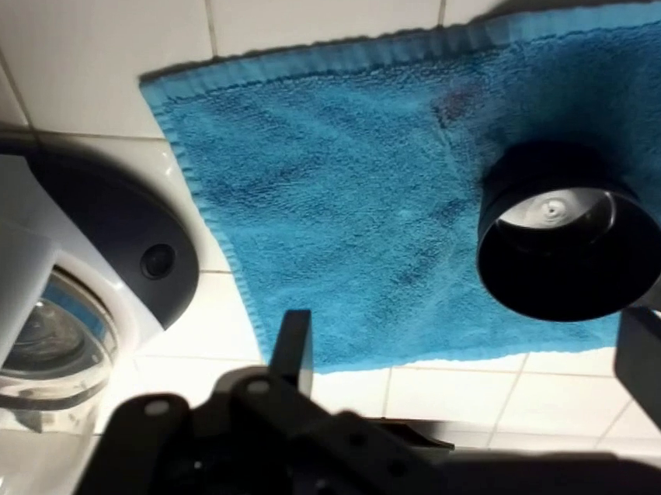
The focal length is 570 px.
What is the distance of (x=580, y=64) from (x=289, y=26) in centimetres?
14.1

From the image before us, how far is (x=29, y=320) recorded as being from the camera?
0.37 m

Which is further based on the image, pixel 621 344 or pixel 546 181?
pixel 546 181

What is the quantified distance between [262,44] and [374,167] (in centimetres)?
9.0

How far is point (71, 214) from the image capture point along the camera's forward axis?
1.086ft

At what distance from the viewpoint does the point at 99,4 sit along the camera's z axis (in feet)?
0.92

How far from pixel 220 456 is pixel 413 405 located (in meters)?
0.43

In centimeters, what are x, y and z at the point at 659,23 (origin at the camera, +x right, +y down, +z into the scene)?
(15.2, -10.3, 25.8)

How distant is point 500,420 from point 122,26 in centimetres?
44.8

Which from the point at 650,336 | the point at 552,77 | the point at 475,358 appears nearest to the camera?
the point at 650,336

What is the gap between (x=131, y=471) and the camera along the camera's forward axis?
92 millimetres

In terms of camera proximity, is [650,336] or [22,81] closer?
[650,336]

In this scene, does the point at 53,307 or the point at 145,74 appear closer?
the point at 145,74

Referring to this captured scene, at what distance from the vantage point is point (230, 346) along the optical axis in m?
0.47

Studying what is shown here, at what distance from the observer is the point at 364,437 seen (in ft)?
0.30

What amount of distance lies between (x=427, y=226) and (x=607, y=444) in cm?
35.6

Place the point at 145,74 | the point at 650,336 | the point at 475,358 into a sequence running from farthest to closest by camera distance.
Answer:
1. the point at 475,358
2. the point at 145,74
3. the point at 650,336

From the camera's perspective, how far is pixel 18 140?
13.36 inches

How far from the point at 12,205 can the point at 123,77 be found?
3.71 inches

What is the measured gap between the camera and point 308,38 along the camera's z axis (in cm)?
28.2

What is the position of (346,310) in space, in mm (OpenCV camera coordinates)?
(12, 47, 420)

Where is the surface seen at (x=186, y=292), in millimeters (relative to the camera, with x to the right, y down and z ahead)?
(-97, 30, 392)

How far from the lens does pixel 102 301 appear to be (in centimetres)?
35.8
